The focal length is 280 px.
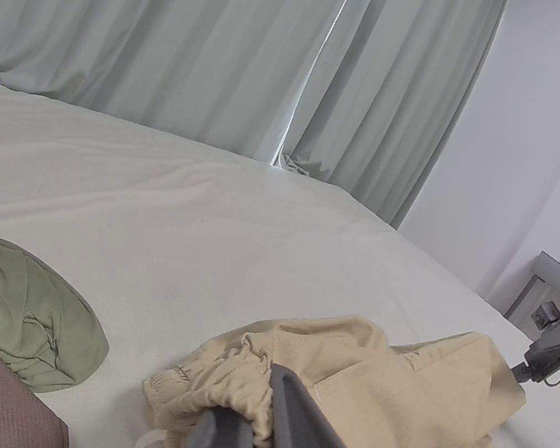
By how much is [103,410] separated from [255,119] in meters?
1.24

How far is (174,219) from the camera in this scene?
17.97 inches

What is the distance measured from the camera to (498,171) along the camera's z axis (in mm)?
1756

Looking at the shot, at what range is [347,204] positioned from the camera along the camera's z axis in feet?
4.45

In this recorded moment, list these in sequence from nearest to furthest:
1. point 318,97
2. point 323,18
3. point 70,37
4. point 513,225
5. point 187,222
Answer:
point 187,222, point 70,37, point 323,18, point 318,97, point 513,225

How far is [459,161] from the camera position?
6.376ft

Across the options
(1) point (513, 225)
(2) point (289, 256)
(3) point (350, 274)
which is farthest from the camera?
(1) point (513, 225)

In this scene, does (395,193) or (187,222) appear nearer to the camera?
(187,222)

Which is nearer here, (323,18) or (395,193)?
(323,18)

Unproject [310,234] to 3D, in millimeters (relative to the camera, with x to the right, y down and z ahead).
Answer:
(76, 27, 704)

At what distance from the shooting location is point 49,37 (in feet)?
2.11

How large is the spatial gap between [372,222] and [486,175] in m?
1.29

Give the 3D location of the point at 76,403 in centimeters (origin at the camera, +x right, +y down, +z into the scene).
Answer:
(-14.5, 13.2, 15.4)

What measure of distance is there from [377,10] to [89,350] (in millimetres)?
1635

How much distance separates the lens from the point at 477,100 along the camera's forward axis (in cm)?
183.2

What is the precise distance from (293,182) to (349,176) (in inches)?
26.57

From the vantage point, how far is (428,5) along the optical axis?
128.6cm

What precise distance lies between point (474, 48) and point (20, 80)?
2.62m

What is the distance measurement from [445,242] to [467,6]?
5.483ft

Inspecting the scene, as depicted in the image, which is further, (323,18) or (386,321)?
(323,18)

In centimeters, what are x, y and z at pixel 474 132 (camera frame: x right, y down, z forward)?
(146.8, -67.8, 186.1)

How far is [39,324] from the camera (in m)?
0.16

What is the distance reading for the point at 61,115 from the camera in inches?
25.63
